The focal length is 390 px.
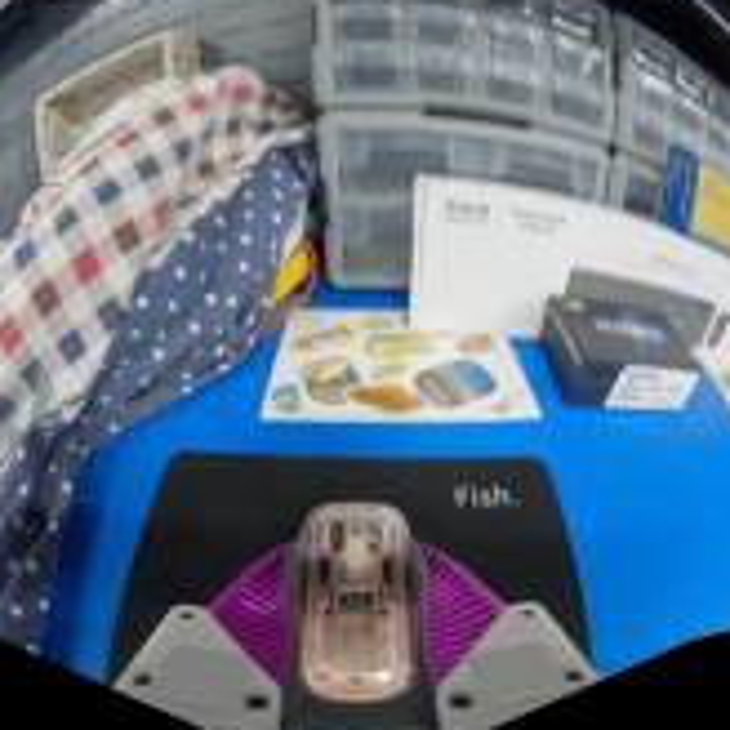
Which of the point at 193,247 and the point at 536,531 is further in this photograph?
the point at 193,247

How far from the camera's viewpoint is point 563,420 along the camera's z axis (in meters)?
0.276

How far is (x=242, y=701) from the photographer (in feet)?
0.180

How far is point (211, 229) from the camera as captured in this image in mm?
272

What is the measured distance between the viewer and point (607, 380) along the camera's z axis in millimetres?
264

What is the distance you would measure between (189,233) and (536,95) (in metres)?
0.329

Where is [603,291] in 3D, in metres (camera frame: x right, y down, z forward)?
(0.225, -0.074, 0.313)

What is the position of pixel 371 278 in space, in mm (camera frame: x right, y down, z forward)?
(7, -91, 400)

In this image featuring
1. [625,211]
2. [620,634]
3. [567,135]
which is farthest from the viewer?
[625,211]

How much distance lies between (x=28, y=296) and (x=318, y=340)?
0.249 meters

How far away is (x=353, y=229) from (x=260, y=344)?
0.474ft

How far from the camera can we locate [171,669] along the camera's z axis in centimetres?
6.1

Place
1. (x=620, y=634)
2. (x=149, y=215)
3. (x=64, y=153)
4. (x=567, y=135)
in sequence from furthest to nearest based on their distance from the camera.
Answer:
(x=64, y=153) → (x=567, y=135) → (x=149, y=215) → (x=620, y=634)

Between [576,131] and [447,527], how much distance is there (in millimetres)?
365

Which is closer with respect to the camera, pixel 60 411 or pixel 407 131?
pixel 60 411

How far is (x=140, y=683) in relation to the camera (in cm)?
5.3

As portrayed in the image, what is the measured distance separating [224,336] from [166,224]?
0.101 m

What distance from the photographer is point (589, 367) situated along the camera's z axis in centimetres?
26.0

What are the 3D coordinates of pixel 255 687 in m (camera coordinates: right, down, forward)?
(-0.023, 0.070, 0.060)

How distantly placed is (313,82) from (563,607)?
0.433 m

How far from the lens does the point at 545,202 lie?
0.277 meters

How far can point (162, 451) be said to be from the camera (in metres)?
0.255

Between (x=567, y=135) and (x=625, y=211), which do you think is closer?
(x=567, y=135)
